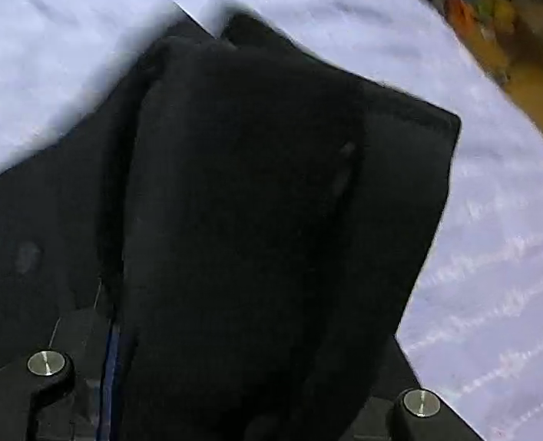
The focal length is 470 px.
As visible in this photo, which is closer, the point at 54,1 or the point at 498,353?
the point at 498,353

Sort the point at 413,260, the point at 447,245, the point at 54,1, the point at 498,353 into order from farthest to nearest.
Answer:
the point at 54,1, the point at 447,245, the point at 498,353, the point at 413,260

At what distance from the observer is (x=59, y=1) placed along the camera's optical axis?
0.481 metres

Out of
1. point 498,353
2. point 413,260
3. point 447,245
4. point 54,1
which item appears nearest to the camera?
point 413,260

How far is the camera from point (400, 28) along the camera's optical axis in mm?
636

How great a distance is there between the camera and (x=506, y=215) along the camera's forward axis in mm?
452

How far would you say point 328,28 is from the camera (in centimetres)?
57.4

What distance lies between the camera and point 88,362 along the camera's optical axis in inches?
3.01

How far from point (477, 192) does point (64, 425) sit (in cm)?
46.7

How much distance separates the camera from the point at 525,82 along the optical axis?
1766 mm

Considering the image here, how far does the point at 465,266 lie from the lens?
1.297 ft

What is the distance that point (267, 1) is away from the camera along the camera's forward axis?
58.5cm

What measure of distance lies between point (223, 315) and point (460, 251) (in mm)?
383

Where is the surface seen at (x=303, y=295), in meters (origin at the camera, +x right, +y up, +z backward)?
(0.005, -0.010, -0.063)

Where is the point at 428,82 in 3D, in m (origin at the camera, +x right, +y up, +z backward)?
(0.208, 0.166, -0.565)

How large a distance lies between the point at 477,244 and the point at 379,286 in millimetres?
398

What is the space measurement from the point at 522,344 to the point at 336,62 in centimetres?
36.6

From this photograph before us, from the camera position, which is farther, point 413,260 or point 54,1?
point 54,1

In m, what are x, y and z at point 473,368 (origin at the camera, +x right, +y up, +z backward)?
(0.163, -0.118, -0.337)

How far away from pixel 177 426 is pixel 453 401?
31.2cm

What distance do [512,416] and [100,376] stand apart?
14.04 inches

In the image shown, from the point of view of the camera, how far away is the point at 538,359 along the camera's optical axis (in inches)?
14.03
